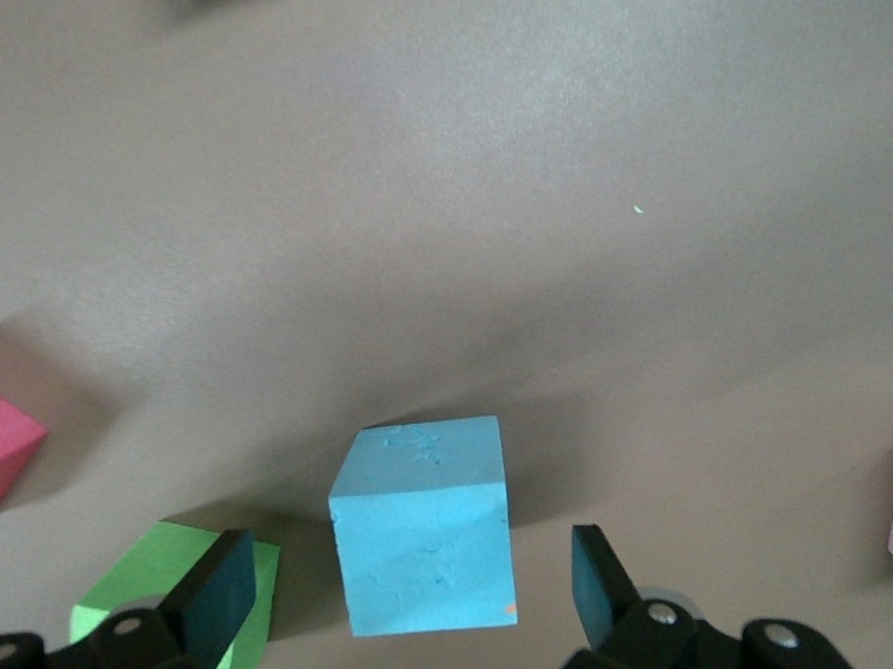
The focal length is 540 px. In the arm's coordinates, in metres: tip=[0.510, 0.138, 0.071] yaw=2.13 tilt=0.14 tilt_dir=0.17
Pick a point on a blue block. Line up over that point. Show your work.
Blue block: pixel (416, 501)
Going straight down, the gripper lands at: (420, 497)
Offset right in the picture: about -0.002 m
Offset up in the picture: about -0.001 m
Picture right, in the arm's axes = (cos(yaw), sin(yaw)) = (cos(2.13), sin(2.13)) = (-0.531, 0.848)
Picture up, in the arm's axes = (-sin(yaw), cos(yaw)) = (-0.848, -0.531)
Move = offset right * picture right + offset up * picture up = -0.002 * (-0.531, 0.848) + (-0.001) * (-0.848, -0.531) = (0.002, -0.001) m
Target = tip + move = (0.510, 0.138) + (0.002, -0.001) = (0.512, 0.137) m
Distance to move = sqrt(0.002^2 + (-0.001)^2) = 0.002 m
Lined up already (within 0.02 m)? 0.002 < 0.02, so yes
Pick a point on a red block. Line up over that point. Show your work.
Red block: pixel (23, 432)
Going straight down, the gripper lands at: (420, 497)
Offset right in the picture: about -0.181 m
Offset up in the picture: about 0.001 m
Picture right, in the arm's axes = (cos(yaw), sin(yaw)) = (cos(2.13), sin(2.13)) = (-0.531, 0.848)
Picture up, in the arm's axes = (-sin(yaw), cos(yaw)) = (-0.848, -0.531)
Move = offset right * picture right + offset up * picture up = -0.181 * (-0.531, 0.848) + 0.001 * (-0.848, -0.531) = (0.095, -0.154) m
Target = tip + move = (0.510, 0.138) + (0.095, -0.154) = (0.605, -0.016) m
Distance to move = sqrt(0.095^2 + (-0.154)^2) = 0.181 m
Lined up already (within 0.02 m)? 0.181 >= 0.02, so no
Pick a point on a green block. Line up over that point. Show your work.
Green block: pixel (169, 549)
Going straight down, the gripper lands at: (420, 497)
Offset right in the picture: about -0.117 m
Offset up in the picture: about -0.051 m
Picture right, in the arm's axes = (cos(yaw), sin(yaw)) = (cos(2.13), sin(2.13)) = (-0.531, 0.848)
Picture up, in the arm's axes = (-sin(yaw), cos(yaw)) = (-0.848, -0.531)
Move = offset right * picture right + offset up * picture up = -0.117 * (-0.531, 0.848) + (-0.051) * (-0.848, -0.531) = (0.105, -0.072) m
Target = tip + move = (0.510, 0.138) + (0.105, -0.072) = (0.615, 0.066) m
Distance to move = sqrt(0.105^2 + (-0.072)^2) = 0.127 m
Lined up already (within 0.02 m)? 0.127 >= 0.02, so no
